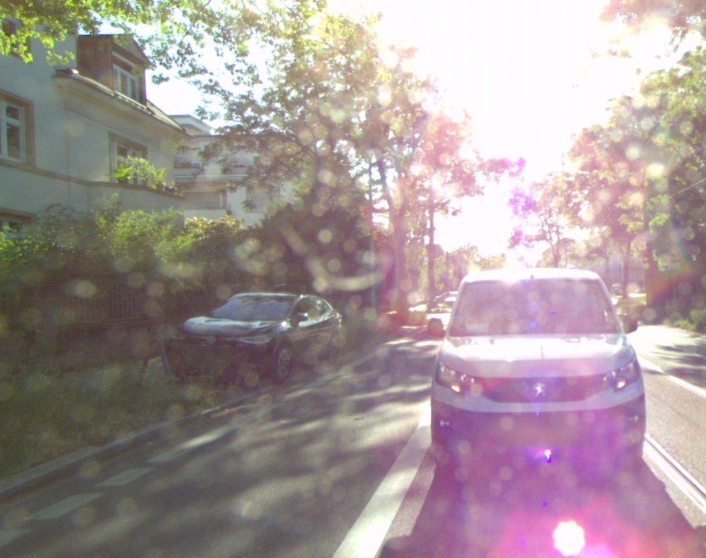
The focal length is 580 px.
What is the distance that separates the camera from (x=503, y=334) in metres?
6.34

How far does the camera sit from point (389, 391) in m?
10.3

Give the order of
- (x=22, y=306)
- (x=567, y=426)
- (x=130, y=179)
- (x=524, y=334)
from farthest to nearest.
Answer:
(x=130, y=179), (x=22, y=306), (x=524, y=334), (x=567, y=426)

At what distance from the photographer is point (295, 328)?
38.6 ft

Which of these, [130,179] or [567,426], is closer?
[567,426]

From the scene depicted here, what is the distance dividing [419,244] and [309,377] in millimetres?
50357

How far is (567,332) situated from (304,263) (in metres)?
23.5

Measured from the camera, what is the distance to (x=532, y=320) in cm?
635

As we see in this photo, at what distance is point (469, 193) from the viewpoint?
1496 inches

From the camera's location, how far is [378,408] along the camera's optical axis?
28.7ft

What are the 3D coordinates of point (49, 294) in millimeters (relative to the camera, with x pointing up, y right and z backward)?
(-304, -5062, -12626)

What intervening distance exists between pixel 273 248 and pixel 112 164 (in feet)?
26.2

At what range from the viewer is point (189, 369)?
1064 cm

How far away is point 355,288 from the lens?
111 ft

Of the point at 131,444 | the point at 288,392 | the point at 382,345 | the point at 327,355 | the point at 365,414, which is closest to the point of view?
the point at 131,444

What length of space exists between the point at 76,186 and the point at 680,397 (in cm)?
1945

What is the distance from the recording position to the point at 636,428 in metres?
3.97

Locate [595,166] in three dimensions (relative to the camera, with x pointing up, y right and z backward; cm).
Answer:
(582, 1230, -2751)

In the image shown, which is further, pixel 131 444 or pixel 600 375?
pixel 131 444

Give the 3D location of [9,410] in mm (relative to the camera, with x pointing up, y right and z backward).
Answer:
(-1318, -3167, -7042)

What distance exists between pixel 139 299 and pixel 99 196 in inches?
308

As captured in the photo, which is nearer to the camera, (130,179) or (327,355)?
(327,355)

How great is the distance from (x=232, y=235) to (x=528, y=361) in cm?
2119
